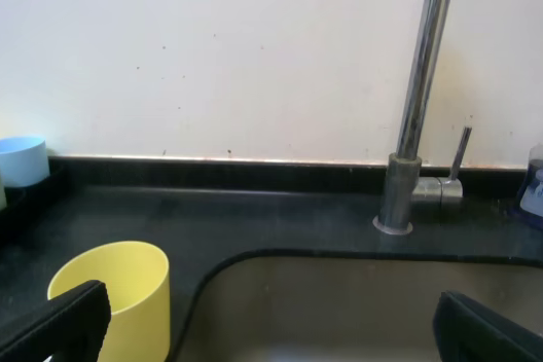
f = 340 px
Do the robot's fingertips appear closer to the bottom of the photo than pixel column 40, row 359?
no
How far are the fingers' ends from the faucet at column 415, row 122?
12.6 in
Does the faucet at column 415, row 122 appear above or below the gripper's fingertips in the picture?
above
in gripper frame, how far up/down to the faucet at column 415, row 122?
down by 1.4 in
